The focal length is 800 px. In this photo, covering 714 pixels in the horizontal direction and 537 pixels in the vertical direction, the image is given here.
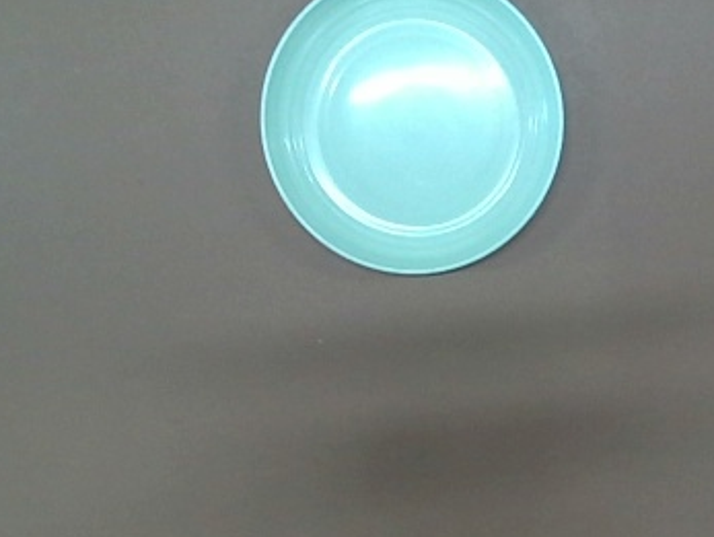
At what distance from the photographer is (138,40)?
1.859 ft

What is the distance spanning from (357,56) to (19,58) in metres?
0.23

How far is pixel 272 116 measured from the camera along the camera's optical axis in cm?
54.2

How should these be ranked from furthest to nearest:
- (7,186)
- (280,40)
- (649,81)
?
(7,186)
(280,40)
(649,81)

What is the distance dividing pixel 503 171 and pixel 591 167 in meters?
0.06

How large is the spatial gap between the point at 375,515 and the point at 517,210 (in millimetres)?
247

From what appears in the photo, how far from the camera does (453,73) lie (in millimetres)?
533

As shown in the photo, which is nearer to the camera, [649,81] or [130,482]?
[649,81]

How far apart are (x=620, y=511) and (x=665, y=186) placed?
23.9 cm

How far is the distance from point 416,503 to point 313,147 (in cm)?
26.6

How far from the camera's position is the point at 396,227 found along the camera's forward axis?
0.55 meters

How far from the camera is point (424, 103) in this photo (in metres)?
0.54

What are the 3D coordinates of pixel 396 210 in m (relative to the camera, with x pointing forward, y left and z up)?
(0.550, -0.028, 0.039)

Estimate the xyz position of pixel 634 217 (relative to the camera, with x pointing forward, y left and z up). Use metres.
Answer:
(0.532, -0.192, 0.036)

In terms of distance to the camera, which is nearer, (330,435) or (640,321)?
(640,321)

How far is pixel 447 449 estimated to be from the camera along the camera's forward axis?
0.57 metres

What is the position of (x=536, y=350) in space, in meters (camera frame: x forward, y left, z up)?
(0.554, -0.127, -0.058)

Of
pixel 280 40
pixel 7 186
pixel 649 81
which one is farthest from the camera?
pixel 7 186

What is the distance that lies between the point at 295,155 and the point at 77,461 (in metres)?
0.28

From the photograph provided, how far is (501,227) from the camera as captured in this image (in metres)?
0.53

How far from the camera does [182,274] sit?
584 millimetres

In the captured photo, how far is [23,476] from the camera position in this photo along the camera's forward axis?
623mm

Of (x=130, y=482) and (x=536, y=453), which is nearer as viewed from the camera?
(x=536, y=453)
